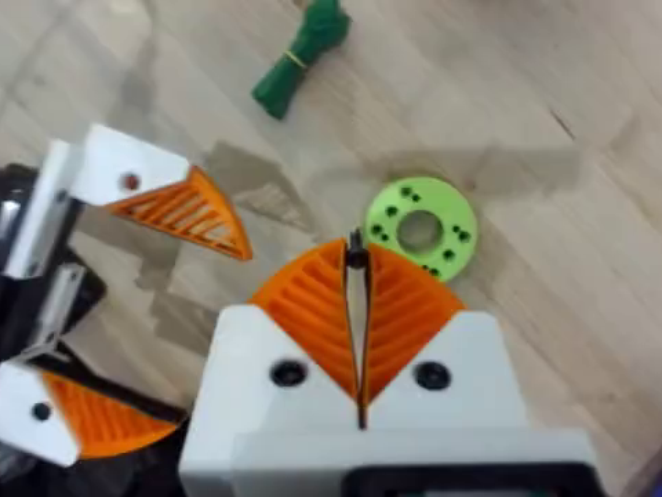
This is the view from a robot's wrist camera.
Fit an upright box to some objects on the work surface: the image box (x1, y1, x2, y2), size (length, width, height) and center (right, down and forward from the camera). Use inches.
lime green ring: [364, 177, 479, 282]; [3.5, 2.7, 0.8]; [3.0, -0.8, 16.1] in

